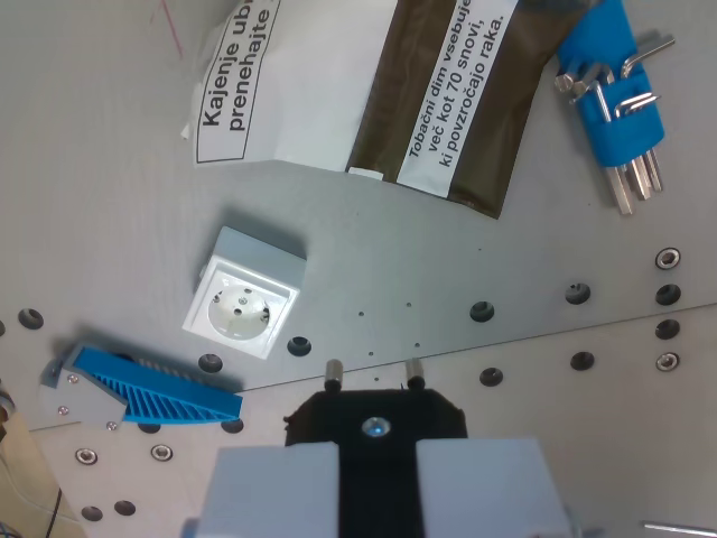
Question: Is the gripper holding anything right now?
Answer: No, nothing.

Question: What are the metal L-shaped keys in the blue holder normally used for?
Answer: They are normally used to tighten or loosen screws and bolts with matching recessed heads.

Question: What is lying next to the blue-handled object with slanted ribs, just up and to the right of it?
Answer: A white power socket is lying next to it.

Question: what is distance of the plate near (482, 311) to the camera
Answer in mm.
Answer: About 504 mm

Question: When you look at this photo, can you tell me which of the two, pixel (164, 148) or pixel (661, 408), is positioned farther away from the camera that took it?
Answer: Pixel (661, 408)

